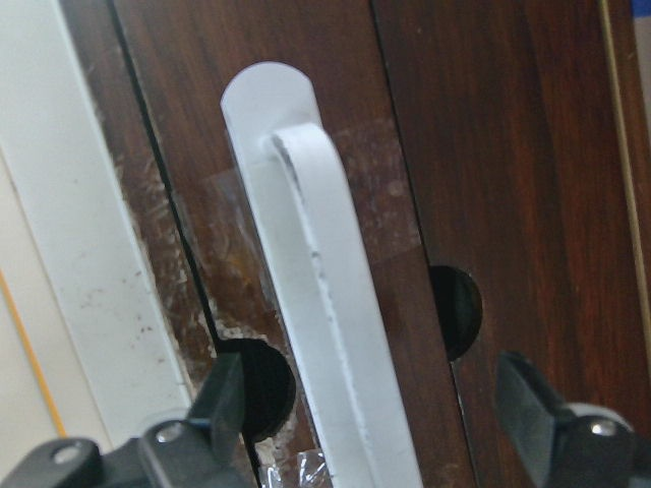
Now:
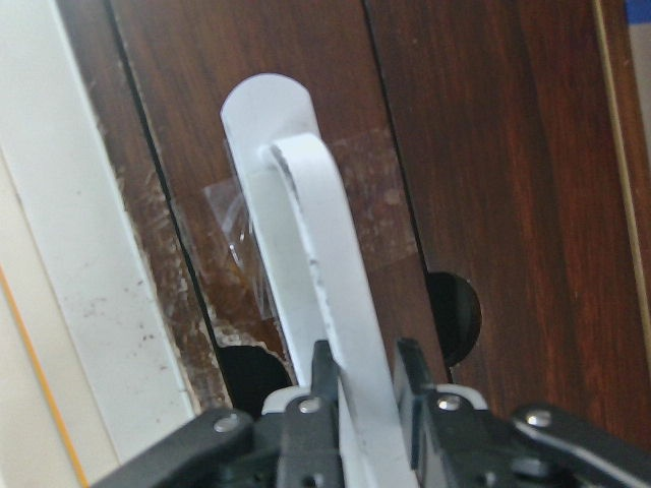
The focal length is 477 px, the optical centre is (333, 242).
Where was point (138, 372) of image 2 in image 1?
[136, 365]
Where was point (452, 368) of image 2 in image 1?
[453, 363]
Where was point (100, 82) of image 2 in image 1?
[98, 68]
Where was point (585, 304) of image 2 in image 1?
[586, 299]
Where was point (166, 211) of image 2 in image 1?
[165, 201]
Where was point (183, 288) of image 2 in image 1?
[182, 279]
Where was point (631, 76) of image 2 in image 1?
[635, 70]
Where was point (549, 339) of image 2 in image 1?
[550, 333]
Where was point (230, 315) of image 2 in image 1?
[231, 308]
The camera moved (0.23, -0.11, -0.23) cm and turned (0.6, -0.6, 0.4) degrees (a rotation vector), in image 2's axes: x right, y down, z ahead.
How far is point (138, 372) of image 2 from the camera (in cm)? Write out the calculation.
Same point in image 1: (136, 365)
Lens distortion: small
Without the rotation = (136, 365) rotated by (-0.6, 0.6, -0.4) degrees = (142, 371)
Parallax in x = 142 − 138 = 4 px, too small to triangulate
Depth by eye ≈ 15.5 cm
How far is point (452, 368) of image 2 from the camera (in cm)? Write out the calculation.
Same point in image 1: (453, 363)
Lens distortion: small
Without the rotation = (453, 363) rotated by (-0.6, 0.6, -0.4) degrees = (460, 368)
Parallax in x = 460 − 452 = 8 px, too small to triangulate
Depth by eye ≈ 18.6 cm
